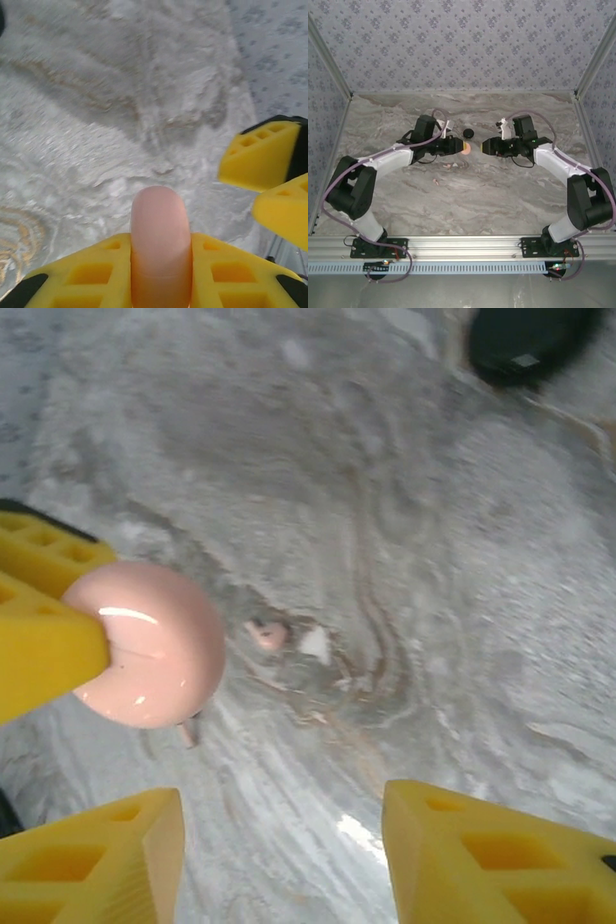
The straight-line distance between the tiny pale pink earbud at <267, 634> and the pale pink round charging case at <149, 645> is 15 centimetres.
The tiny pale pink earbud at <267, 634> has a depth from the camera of 28 centimetres.
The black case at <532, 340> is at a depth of 19 centimetres.
